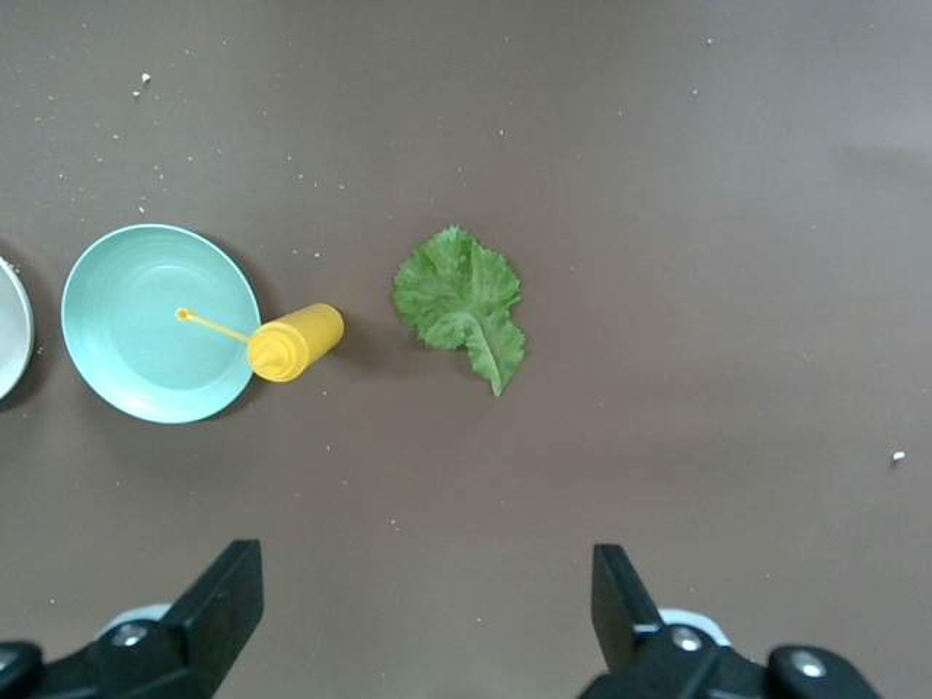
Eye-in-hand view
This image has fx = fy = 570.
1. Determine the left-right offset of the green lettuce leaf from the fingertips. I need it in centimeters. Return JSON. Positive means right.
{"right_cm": 0.3}
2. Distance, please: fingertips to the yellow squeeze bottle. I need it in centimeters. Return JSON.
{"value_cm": 30.1}
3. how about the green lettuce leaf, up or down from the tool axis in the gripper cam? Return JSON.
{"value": "up"}
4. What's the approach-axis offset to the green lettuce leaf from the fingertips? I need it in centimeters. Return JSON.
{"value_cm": 40.3}
